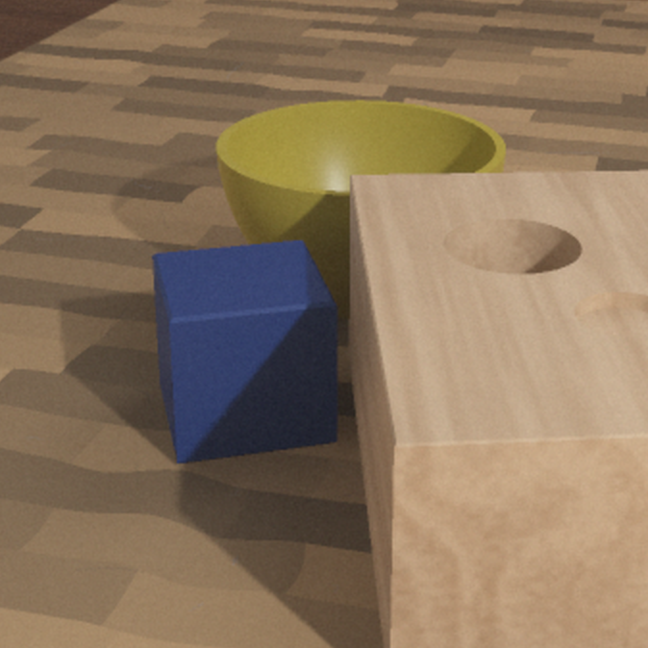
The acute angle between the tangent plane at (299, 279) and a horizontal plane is 0 deg.
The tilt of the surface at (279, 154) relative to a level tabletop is 75 deg.
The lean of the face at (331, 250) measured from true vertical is 19 deg.
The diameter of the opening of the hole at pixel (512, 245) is 1.3 inches.
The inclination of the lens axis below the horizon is 27 deg.
